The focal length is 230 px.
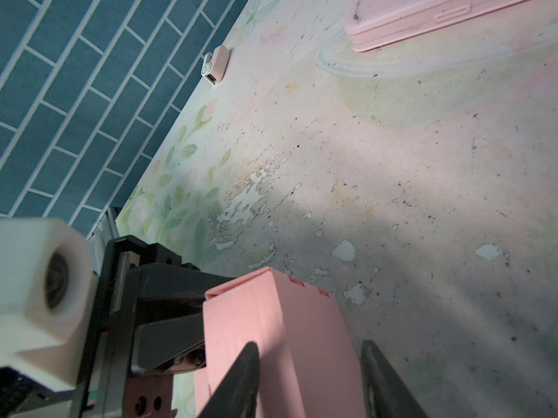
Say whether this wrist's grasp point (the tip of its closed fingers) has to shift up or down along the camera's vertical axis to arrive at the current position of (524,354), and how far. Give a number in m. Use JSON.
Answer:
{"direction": "down", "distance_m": 0.022}

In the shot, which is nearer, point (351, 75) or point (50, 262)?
point (50, 262)

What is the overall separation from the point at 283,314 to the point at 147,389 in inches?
3.44

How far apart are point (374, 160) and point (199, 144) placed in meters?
0.321

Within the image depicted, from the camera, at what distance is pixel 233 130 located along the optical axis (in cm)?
38.0

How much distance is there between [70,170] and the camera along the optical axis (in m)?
0.539

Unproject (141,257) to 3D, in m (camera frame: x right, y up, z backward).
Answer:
(-0.091, -0.032, -0.171)

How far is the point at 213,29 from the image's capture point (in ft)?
1.866

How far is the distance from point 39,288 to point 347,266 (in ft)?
0.574

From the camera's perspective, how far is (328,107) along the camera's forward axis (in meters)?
0.272

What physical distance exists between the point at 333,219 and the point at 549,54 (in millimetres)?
195

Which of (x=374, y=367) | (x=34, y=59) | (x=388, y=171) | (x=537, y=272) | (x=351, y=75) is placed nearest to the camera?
(x=374, y=367)

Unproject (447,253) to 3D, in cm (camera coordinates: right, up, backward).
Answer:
(11.8, -2.9, -15.2)

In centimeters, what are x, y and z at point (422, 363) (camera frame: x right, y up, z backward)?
(9.4, -9.5, -14.0)

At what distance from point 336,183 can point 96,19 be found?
0.529 m

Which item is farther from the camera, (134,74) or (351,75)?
(134,74)

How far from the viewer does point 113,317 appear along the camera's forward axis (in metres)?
0.137

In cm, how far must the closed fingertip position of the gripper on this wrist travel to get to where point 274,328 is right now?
1.6

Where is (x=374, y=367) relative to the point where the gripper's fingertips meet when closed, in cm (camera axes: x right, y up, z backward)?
(2.1, 0.5, 1.9)

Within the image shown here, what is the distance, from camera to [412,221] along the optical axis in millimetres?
173

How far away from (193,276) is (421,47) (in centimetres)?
27.5

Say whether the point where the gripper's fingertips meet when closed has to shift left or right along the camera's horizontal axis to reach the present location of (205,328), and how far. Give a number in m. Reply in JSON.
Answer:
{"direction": "left", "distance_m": 0.045}

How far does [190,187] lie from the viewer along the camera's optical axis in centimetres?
40.5

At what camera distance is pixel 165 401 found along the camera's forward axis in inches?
5.62

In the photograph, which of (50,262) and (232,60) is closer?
(50,262)

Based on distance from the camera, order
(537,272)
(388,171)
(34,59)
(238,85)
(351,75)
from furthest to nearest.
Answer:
(34,59) → (238,85) → (351,75) → (388,171) → (537,272)

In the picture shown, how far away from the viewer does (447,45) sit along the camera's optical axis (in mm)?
204
